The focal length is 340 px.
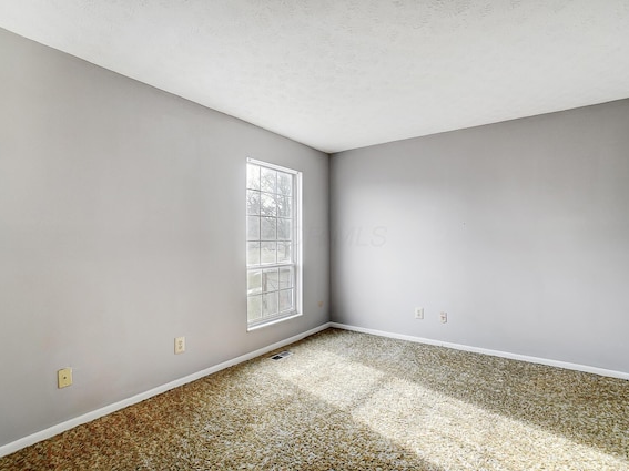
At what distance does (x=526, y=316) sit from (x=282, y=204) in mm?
2924

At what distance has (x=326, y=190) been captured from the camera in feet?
15.9

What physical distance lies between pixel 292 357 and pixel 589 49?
3517 mm

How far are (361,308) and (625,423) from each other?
2.76 meters

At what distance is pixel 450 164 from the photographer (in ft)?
12.9

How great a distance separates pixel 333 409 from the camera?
2.52m

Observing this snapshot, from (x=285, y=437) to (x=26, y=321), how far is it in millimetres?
1745

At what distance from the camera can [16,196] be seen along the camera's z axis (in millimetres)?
2071

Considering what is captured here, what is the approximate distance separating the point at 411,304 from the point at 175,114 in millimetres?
3276

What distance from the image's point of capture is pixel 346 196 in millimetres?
4740

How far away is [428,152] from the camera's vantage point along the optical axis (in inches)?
161

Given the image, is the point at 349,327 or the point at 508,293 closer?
the point at 508,293

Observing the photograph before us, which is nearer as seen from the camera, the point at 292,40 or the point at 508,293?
the point at 292,40

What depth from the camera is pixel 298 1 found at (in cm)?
180

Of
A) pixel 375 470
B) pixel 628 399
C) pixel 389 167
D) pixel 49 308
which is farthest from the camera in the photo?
pixel 389 167

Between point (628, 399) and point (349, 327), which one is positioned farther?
point (349, 327)

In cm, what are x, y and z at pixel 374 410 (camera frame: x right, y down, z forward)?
(44, 128, 250)

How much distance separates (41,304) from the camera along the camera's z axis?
216 cm

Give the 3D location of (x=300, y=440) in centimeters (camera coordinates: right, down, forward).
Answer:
(-9, 128, 214)

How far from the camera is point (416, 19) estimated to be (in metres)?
1.94

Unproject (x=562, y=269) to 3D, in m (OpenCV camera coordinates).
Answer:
(2.41, 0.33, 3.32)

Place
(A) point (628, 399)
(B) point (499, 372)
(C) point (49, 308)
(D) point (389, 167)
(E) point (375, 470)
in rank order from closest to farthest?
(E) point (375, 470) → (C) point (49, 308) → (A) point (628, 399) → (B) point (499, 372) → (D) point (389, 167)

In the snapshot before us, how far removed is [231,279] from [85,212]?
56.4 inches
